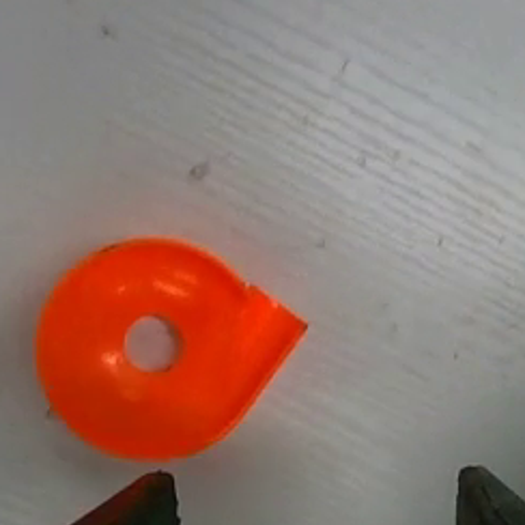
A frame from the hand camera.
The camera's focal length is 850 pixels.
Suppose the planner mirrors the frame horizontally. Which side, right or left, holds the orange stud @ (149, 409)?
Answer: right
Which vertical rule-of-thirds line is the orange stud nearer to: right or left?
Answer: left
